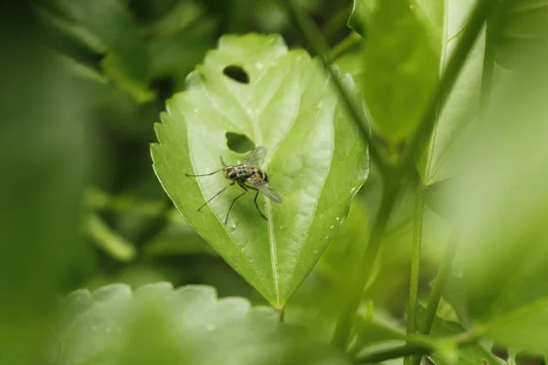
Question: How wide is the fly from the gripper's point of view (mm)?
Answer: around 9 mm

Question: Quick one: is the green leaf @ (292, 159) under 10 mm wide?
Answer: no

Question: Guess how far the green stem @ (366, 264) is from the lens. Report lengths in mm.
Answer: around 107 mm

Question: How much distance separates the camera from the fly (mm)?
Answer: around 136 mm

